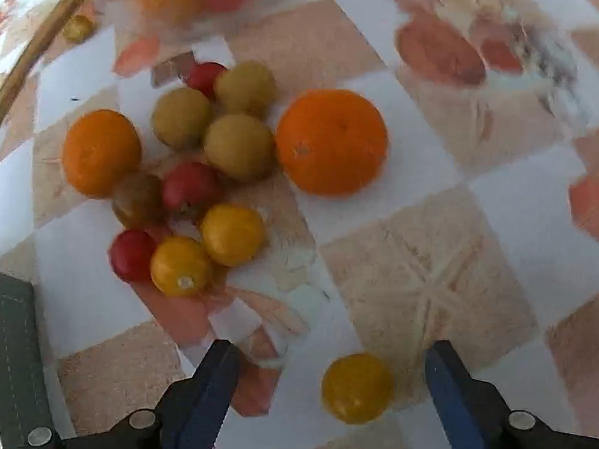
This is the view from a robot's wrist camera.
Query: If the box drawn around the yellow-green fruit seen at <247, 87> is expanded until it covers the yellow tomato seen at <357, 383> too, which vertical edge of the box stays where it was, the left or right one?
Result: left
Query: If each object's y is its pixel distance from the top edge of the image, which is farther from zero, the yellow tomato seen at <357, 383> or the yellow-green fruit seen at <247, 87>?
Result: the yellow tomato
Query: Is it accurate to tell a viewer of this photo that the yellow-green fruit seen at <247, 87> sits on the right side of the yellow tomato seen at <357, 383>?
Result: no
